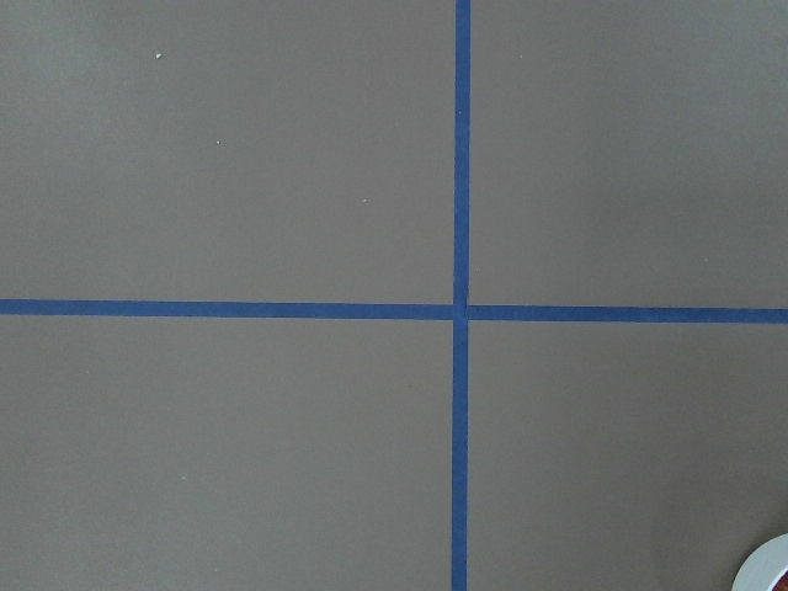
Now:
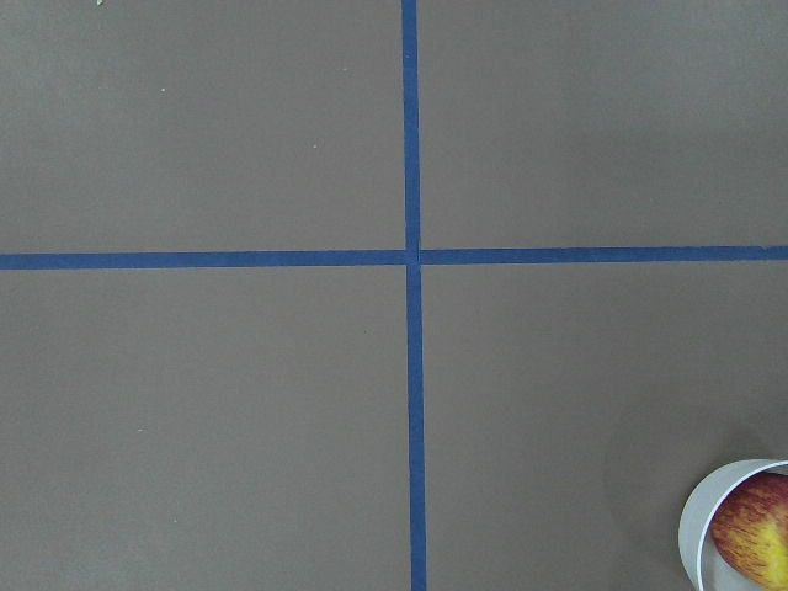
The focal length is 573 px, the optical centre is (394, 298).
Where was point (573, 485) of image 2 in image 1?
[619, 551]
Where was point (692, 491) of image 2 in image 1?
[744, 562]
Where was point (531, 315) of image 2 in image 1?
[579, 375]
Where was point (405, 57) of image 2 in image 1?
[457, 112]
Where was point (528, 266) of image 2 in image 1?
[578, 324]
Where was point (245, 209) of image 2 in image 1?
[295, 261]
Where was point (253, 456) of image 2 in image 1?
[295, 508]
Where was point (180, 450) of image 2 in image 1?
[223, 499]
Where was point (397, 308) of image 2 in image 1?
[443, 363]
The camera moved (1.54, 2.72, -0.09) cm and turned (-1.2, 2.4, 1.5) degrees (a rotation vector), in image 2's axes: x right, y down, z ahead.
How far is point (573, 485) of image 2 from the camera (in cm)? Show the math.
Same point in image 1: (619, 551)
Lens distortion: small
Without the rotation = (619, 551) rotated by (1.2, -2.4, -1.5) degrees = (596, 528)
Disparity in y = 528 - 485 = 43 px
Pixels from centre = 528 - 298 = 230 px
Depth = (focal length × move down - pixels from centre × move ahead) / disparity = (573 × 2.72 - 230 × (-0.09)) / 43 = (1558.56 - (-20.7)) / 43 = 1579.26 / 43 = 36.7 cm
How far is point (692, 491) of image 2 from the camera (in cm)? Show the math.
Same point in image 1: (744, 562)
Lens distortion: small
Without the rotation = (744, 562) rotated by (1.2, -2.4, -1.5) degrees = (715, 533)
Disparity in y = 533 - 491 = 42 px
Pixels from centre = 533 - 298 = 235 px
Depth = (focal length × move down - pixels from centre × move ahead) / disparity = (573 × 2.72 - 235 × (-0.09)) / 42 = (1558.56 - (-21.15)) / 42 = 1579.71 / 42 = 37.6 cm
